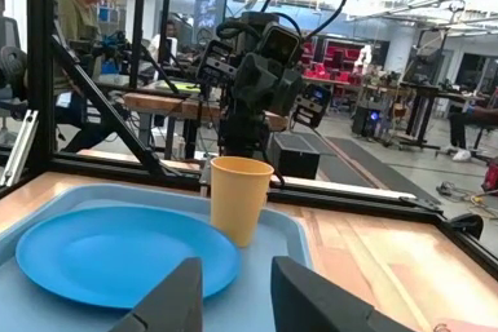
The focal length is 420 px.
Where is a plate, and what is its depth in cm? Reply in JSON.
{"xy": [126, 253], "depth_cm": 50.4}
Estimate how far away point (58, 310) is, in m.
0.391
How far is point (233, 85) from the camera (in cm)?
57.7
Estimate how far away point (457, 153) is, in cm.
528.7
